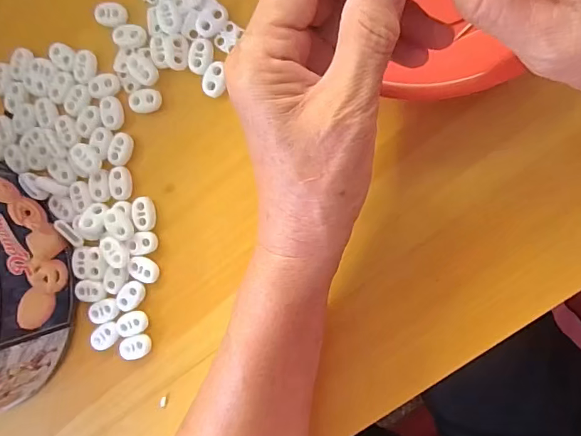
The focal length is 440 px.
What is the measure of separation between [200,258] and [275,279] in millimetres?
119

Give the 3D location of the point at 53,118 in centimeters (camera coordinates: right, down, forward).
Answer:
(-16.1, -6.9, 31.9)

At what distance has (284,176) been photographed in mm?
181

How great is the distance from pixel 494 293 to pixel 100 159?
0.27 metres

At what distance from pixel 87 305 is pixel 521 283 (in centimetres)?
28.5

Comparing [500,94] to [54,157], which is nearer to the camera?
[500,94]

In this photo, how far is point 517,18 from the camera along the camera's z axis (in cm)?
15.0

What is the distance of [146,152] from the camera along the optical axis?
1.005 ft

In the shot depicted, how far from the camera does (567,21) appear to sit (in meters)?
0.14

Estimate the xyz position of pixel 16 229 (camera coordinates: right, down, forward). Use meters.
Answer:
(-0.168, 0.007, 0.292)

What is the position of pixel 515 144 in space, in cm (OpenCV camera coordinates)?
(13.0, -4.2, 23.9)

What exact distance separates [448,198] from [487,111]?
0.179ft

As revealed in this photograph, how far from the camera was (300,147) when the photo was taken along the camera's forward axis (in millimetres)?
172

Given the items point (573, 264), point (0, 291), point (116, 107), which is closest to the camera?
point (573, 264)

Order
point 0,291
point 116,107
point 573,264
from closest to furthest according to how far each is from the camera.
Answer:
1. point 573,264
2. point 0,291
3. point 116,107

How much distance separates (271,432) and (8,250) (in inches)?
7.46

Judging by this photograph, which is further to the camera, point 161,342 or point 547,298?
point 161,342

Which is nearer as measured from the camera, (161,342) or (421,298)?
(421,298)

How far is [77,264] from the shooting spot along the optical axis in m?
0.32

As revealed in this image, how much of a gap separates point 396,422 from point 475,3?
0.48 meters

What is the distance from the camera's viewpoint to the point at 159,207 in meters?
0.30

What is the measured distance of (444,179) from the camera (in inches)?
9.87

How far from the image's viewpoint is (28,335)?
0.959ft
